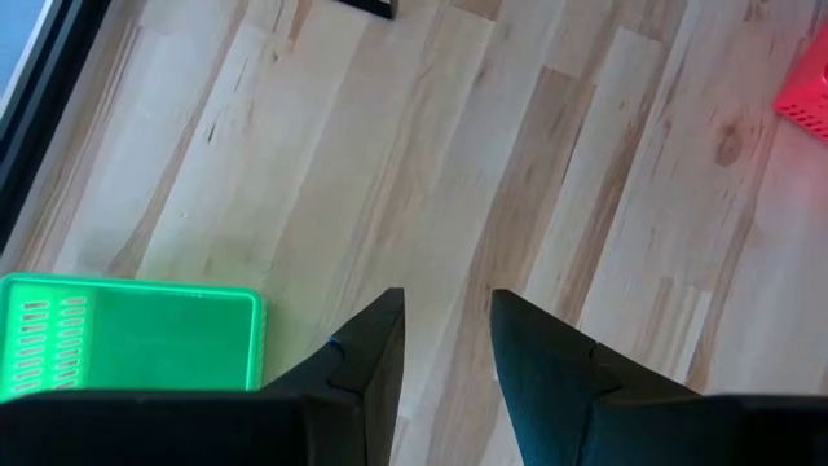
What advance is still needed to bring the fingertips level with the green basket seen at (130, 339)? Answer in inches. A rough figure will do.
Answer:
6 in
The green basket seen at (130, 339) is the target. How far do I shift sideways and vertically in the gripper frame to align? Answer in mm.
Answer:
left: 216 mm; down: 115 mm
